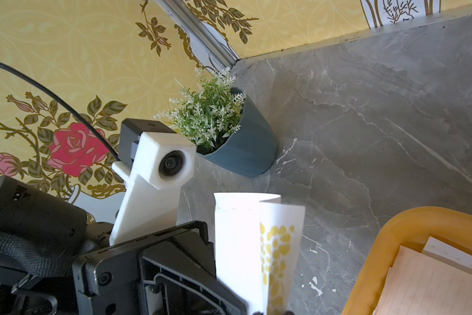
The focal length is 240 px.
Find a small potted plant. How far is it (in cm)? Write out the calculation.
Pixel: (216, 116)
Edges: (200, 154), (249, 99)
Size in pixels = sqrt((249 - 200)^2 + (154 - 99)^2) = 74 px
Actual size ≈ 12.1 cm
Distance = focal length * actual size / size in pixels = 240 * 12.1 / 74 = 39.2 cm
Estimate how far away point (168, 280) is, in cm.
14.1
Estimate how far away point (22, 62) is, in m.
0.483
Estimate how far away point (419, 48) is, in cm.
38.6
